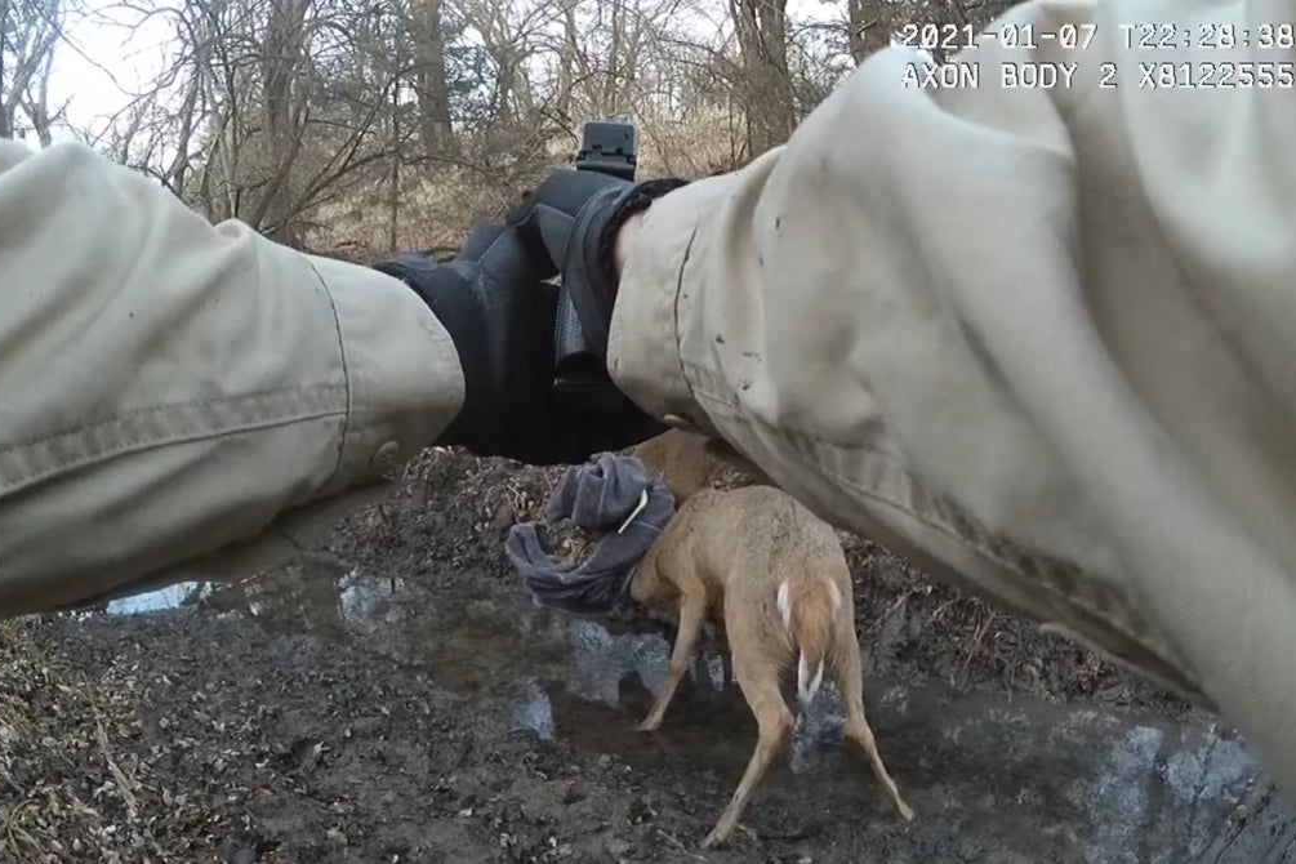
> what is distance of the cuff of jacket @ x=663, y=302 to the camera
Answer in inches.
Approximately 26.9 in
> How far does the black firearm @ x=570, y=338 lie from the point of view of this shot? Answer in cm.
Approximately 76.7 cm
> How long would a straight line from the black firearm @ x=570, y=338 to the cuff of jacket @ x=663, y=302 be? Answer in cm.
Approximately 9.6 cm
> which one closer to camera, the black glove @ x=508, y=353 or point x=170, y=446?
Point x=170, y=446
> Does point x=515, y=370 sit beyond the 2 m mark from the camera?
No
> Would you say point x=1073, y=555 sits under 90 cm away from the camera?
Yes
